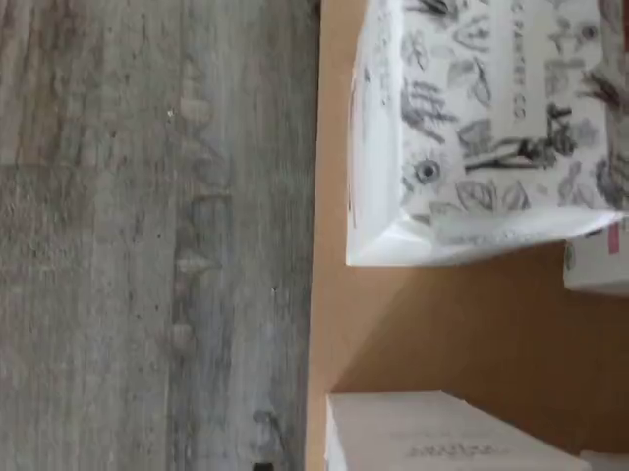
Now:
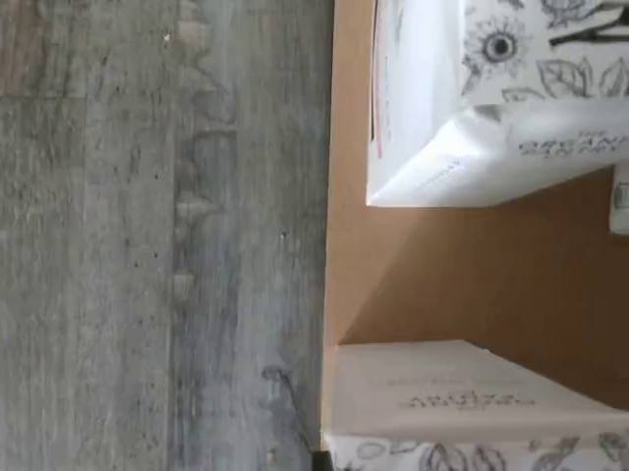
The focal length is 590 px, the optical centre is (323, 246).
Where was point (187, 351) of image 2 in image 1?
[184, 397]
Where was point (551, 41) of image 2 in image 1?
[466, 168]
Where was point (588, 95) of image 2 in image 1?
[494, 209]
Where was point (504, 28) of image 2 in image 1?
[431, 158]
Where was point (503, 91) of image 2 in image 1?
[430, 205]
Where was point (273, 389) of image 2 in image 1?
[263, 431]
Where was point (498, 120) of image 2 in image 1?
[429, 224]
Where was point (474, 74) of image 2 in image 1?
[409, 190]
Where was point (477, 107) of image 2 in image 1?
[412, 215]
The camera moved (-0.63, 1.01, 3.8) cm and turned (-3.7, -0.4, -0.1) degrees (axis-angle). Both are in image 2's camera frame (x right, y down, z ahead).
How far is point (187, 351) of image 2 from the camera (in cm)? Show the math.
Same point in image 1: (184, 397)
Lens distortion: small
Corrected for the turn = (184, 397) rotated by (3.7, 0.4, 0.1) degrees = (190, 357)
Parallax in y = 357 − 351 = 6 px, too small to triangulate
Depth by eye ≈ 36.7 cm
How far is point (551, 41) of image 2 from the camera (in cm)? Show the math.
Same point in image 1: (466, 168)
Lens distortion: small
Corrected for the turn = (466, 168) rotated by (3.7, 0.4, 0.1) degrees = (472, 129)
Parallax in y = 129 − 41 = 88 px
Pixels from centre = 129 − 246 = -117 px
Depth = (focal length × move down − pixels from centre × move ahead) ÷ parallax = (590 × 1.01 − (-117) × 3.8) ÷ 88 = (595.9 − (-444.6)) ÷ 88 = 1040.5 ÷ 88 = 11.8 cm
